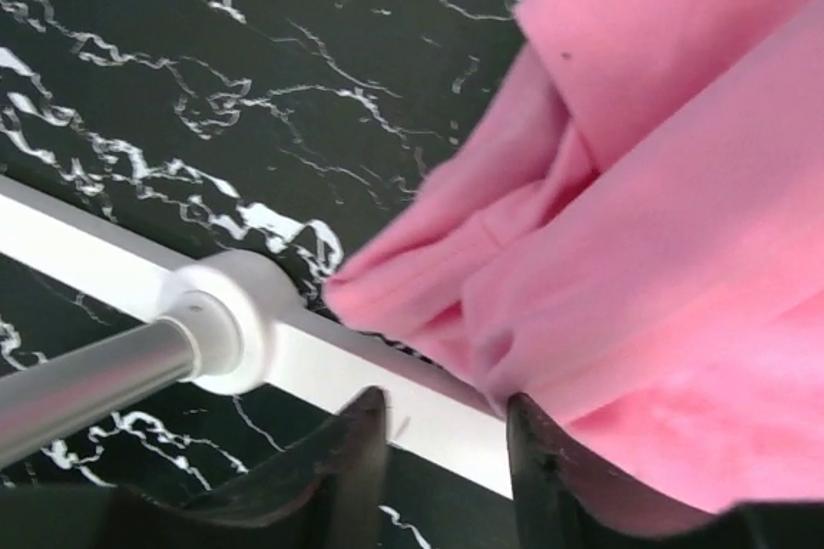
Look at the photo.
If we only count the gripper's forward direction, how far is the metal pole seen at x=82, y=389 from the fingertips? -> 1.3 centimeters
Looking at this frame, how far are the fingertips from the white bar seen at x=82, y=247? -> 19.9 centimeters
Must the end effector translate rightward to align with the metal pole seen at x=82, y=389? Answer yes or no. -> no
